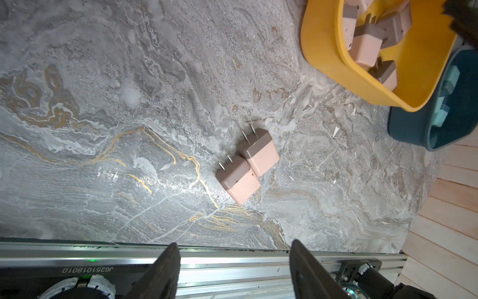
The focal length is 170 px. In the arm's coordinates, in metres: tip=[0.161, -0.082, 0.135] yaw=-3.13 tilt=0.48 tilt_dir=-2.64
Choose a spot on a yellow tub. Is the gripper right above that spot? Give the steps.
Yellow tub: pixel (420, 54)
Going straight down, the gripper lands at: (192, 173)
Offset right in the image ≈ 0.350 m
Offset up in the image ≈ 0.147 m
Image right, in the arm's axes = (cos(yaw), sin(yaw)) = (cos(-3.13), sin(-3.13)) = (-1.000, -0.012)
Image up, in the arm's axes = (-sin(yaw), cos(yaw)) = (0.012, -1.000)
Move = offset right × image right + offset up × image up = 0.350 × (-1.000, -0.012) + 0.147 × (0.012, -1.000) = (-0.348, -0.151) m
Target = tip + move = (0.161, -0.082) + (-0.348, -0.151) = (-0.187, -0.233) m
Length of the move = √((-0.348)² + (-0.151)²) = 0.379 m
Lined up (within 0.02 m)? 0.379 ≥ 0.02, so no
